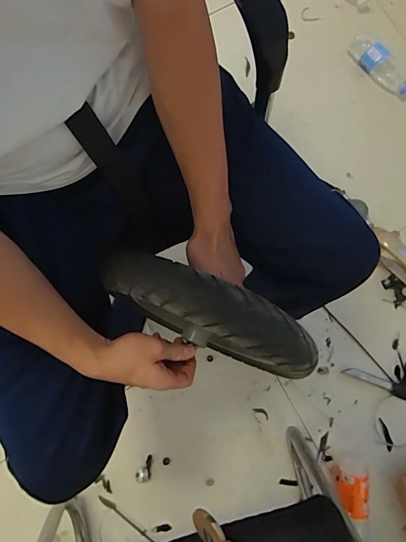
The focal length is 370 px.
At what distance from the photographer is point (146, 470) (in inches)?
36.98

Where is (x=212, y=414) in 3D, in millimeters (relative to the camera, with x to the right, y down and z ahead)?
(22, 345, 970)

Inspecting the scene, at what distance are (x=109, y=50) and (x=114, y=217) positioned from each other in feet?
0.598

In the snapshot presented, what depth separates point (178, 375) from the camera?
480 mm

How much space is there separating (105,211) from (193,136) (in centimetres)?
14.1

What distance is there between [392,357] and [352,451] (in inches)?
9.66

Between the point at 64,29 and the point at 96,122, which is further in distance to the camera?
the point at 96,122

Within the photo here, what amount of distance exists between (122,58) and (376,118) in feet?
2.874

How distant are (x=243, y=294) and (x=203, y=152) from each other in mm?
157

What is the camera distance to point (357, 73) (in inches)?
40.07

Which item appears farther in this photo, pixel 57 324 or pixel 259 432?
pixel 259 432

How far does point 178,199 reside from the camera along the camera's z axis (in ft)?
1.530

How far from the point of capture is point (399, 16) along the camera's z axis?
1035 mm

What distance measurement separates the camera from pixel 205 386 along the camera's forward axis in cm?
98.0

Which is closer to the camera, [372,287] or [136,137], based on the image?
[136,137]

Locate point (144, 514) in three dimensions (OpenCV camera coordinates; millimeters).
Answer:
(-140, 558, 942)

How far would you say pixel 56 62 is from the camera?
30.0 cm

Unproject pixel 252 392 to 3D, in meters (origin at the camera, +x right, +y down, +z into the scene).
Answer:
(0.121, 0.292, 0.966)

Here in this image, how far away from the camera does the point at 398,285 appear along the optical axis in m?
0.958

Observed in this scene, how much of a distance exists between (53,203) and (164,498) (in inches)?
31.55

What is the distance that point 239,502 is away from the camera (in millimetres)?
954

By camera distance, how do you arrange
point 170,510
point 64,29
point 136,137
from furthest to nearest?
point 170,510
point 136,137
point 64,29

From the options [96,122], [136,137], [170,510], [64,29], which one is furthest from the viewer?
[170,510]
